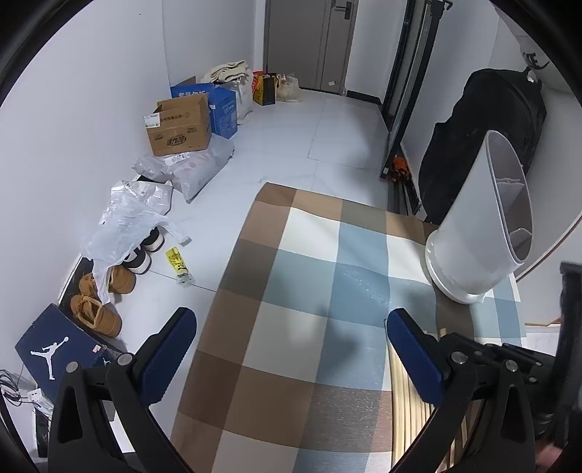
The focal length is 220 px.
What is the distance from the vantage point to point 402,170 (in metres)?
0.962

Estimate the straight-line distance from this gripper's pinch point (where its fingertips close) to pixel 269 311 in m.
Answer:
0.074

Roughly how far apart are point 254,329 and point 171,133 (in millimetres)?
915

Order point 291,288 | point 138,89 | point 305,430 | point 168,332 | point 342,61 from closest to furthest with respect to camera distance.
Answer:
point 168,332 → point 305,430 → point 291,288 → point 138,89 → point 342,61

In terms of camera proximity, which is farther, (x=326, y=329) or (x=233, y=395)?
(x=326, y=329)

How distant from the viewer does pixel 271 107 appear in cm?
147.7

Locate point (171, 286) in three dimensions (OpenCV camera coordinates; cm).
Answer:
(-37.8, 12.2, 63.6)

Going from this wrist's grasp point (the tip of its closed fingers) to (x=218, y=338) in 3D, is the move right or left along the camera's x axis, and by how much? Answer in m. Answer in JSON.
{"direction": "left", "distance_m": 0.063}

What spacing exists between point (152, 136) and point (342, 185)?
2.876 feet

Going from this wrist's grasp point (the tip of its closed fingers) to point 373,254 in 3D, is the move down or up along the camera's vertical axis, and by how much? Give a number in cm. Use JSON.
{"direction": "up", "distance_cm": 2.8}

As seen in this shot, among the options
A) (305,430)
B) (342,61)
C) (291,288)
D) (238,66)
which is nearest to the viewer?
(305,430)

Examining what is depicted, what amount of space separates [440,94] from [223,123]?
1.083 m

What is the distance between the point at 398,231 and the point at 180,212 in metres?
0.800

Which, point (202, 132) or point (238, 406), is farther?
point (202, 132)

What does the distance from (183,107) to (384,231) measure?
2.840 feet

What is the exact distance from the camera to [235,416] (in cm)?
14.0

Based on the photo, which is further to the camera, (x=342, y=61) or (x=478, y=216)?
(x=342, y=61)

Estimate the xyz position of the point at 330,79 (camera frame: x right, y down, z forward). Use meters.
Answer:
(0.404, -1.724, 1.782)

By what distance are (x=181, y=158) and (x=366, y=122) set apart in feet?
4.521

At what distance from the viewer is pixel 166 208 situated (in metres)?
0.790

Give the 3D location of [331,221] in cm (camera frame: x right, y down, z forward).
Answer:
(5.1, -3.4, 27.0)

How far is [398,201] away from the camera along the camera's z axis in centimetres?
90.3

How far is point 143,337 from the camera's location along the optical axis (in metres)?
0.531

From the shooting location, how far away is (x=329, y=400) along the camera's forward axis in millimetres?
155

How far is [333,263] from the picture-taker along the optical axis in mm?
235

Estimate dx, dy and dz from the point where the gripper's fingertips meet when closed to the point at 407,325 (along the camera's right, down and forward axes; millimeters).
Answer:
(53, 0, -44)

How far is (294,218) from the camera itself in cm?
26.6
